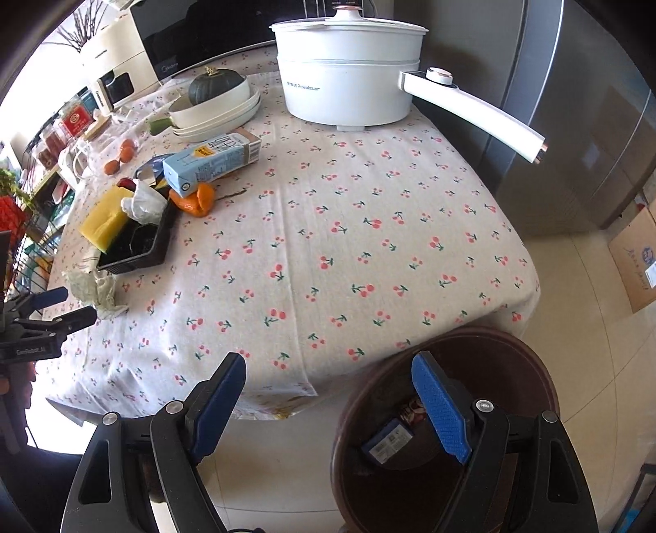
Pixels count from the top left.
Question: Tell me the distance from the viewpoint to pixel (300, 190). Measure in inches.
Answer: Roughly 10.6 in

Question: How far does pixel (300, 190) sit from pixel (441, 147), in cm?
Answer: Roughly 22.3 cm

